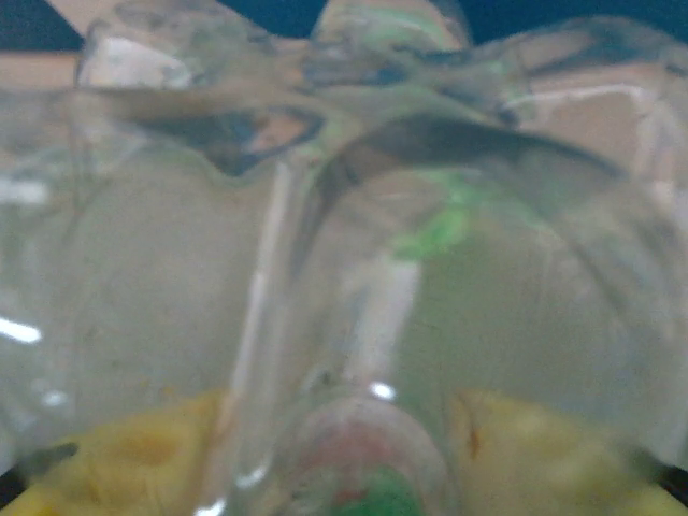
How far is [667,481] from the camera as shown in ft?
0.19

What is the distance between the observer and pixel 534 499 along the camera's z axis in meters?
0.05
